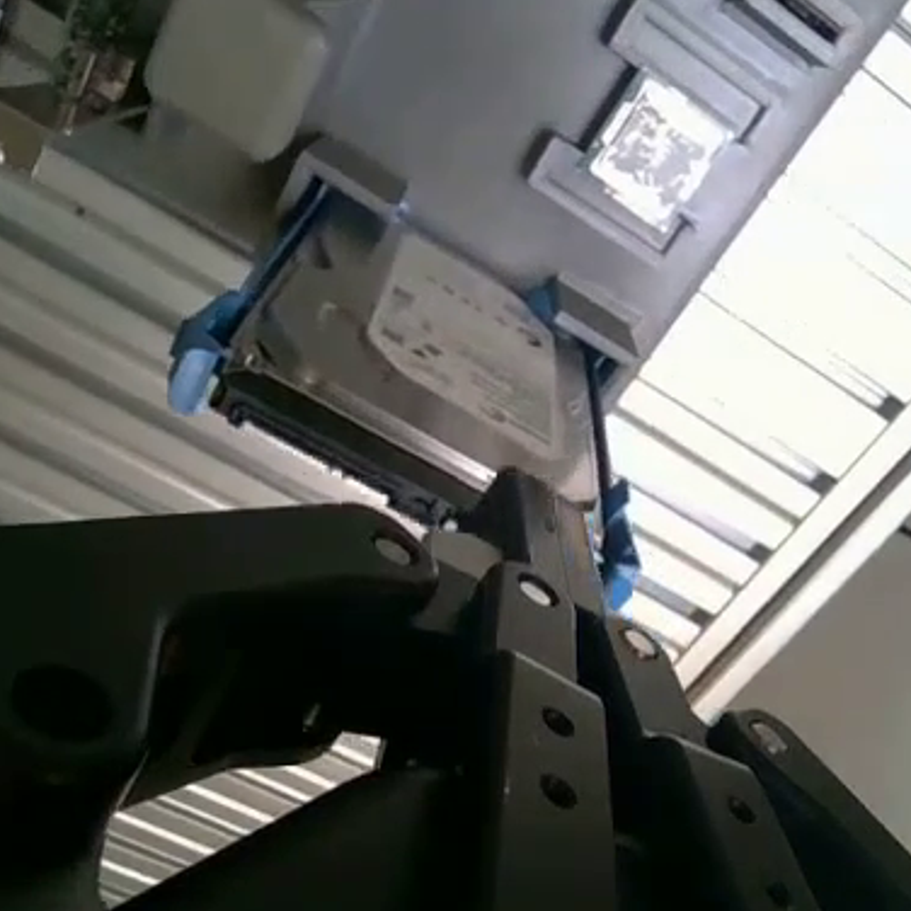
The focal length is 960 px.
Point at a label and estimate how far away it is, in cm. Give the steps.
Location: (451, 328)
Edges: (387, 290), (559, 394)
Span in the image = √((559 - 387)² + (394 - 290)²) = 201 px
Actual span ≈ 5.8 cm
Distance from the camera = focal length × actual span / span in the image = 960 × 5.8 / 201 = 27.7 cm
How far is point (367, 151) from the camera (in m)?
0.318
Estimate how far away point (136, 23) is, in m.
0.281
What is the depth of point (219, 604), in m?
0.089
